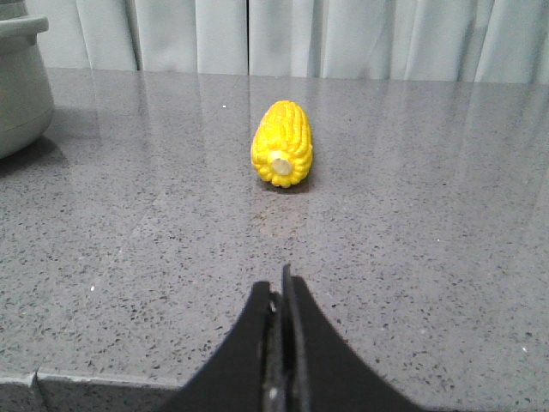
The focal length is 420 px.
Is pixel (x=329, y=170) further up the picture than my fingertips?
yes
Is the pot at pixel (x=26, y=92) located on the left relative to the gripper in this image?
yes
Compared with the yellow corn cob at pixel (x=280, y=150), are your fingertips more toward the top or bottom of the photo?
bottom
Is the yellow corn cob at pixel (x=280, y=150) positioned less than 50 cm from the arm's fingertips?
yes
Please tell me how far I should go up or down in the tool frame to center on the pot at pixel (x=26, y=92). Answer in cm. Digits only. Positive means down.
-2.5
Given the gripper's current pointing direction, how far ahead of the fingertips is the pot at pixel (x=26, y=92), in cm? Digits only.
28.0
